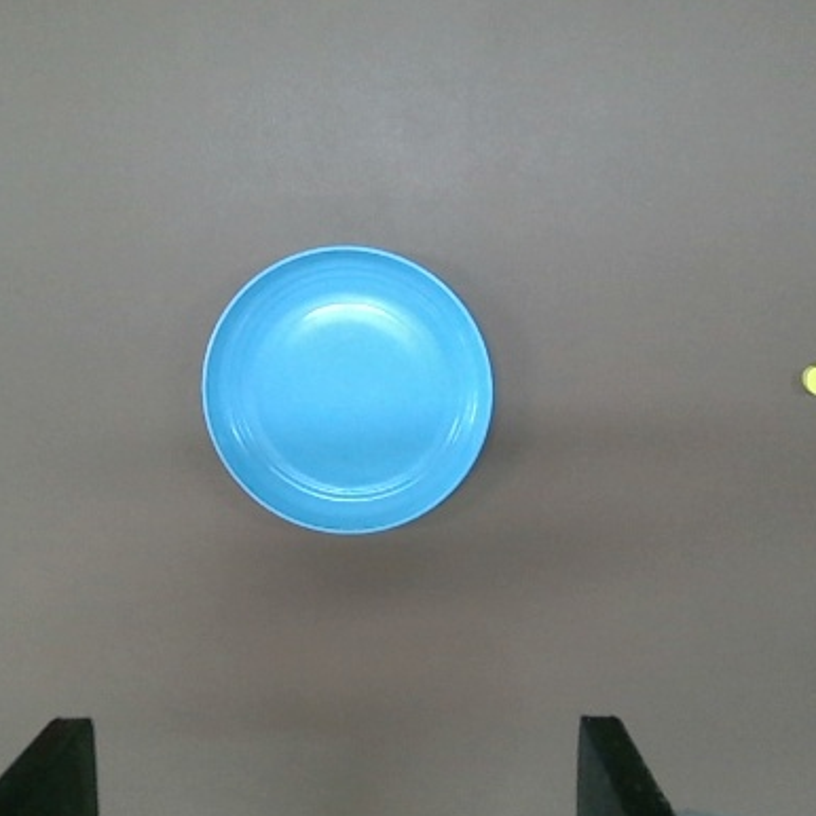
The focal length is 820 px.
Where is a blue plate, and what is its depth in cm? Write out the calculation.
Pixel: (345, 390)
Edges: (201, 390), (493, 390)
Apparent size = 493 - 201 = 292 px
Physical size ≈ 19.7 cm
Depth = focal length × physical size / apparent size = 820 × 19.7 / 292 = 55.3 cm
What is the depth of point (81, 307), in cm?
57.4
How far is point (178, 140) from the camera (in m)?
0.55
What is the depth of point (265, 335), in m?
0.56
